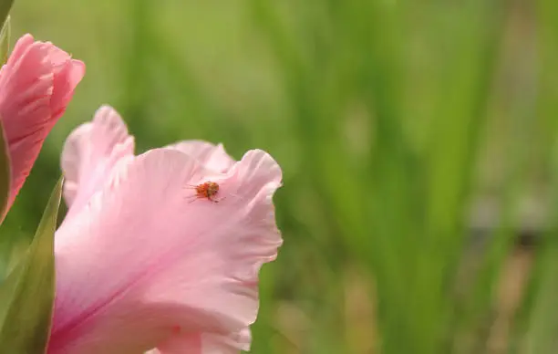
Along the viewing direction, how far away is the pink flower petal at x=94, y=155, in centimetres? Just the number.
26.2

If I'm looking through this camera, how far away is the surface at x=161, y=269, in centimetres? Just the number.
23.1

The small orange spider is how far from the camera, in centimetres? Just the number.
23.1

Determine the distance from the pink flower petal at x=94, y=155 to the small orange spider at x=206, y=191. Use centimetres. Just the number.
4.3

Depth of the surface at x=170, y=291 from the viewer, in centimetres? Just the number.
23.2

